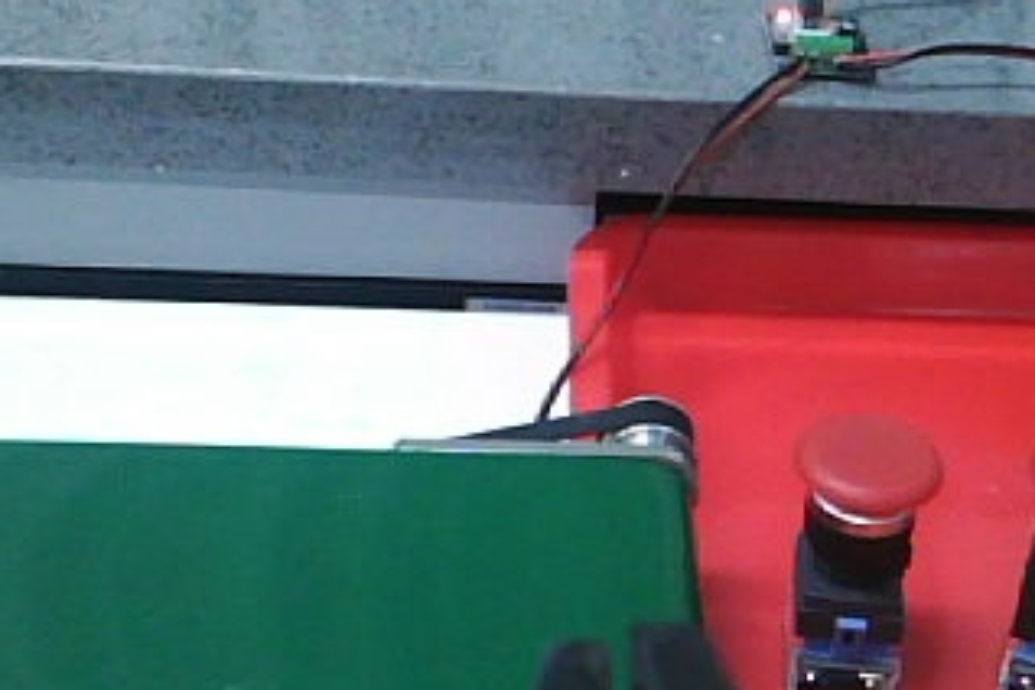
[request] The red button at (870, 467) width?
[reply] Roughly 3.6 cm
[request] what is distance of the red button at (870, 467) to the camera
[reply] Roughly 41.0 cm
